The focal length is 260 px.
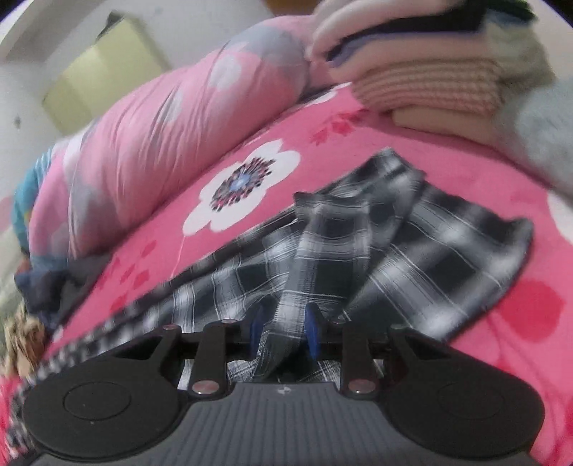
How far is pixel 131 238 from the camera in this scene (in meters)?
0.605

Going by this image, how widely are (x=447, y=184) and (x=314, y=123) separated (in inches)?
14.14

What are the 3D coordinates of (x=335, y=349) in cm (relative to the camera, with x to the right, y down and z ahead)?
(1.7, 3.4, 8.4)

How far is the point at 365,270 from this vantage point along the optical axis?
19.5cm

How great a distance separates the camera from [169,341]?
0.251 ft

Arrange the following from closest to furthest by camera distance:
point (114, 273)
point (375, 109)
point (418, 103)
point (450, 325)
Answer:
point (450, 325) → point (418, 103) → point (375, 109) → point (114, 273)

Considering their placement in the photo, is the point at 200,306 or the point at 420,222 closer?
the point at 420,222

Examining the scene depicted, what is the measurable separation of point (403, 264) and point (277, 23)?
28.15 inches

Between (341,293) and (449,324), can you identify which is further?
(341,293)

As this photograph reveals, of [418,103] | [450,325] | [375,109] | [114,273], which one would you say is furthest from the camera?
[114,273]

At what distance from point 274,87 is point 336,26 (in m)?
0.362

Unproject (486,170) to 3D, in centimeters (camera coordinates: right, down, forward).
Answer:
(20.4, -7.6, 20.6)

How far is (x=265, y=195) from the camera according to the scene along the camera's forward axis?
0.395 meters

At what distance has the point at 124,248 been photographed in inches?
23.30

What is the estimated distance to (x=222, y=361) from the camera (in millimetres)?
68

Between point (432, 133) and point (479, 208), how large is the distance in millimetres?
186

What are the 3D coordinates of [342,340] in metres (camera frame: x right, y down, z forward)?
(0.019, 0.031, 0.082)

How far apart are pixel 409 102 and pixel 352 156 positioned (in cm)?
11.5

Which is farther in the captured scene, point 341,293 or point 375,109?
point 375,109

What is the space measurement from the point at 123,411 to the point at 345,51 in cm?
41.7

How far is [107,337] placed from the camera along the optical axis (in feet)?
1.027

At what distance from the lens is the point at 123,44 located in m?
1.333

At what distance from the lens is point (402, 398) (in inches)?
1.91
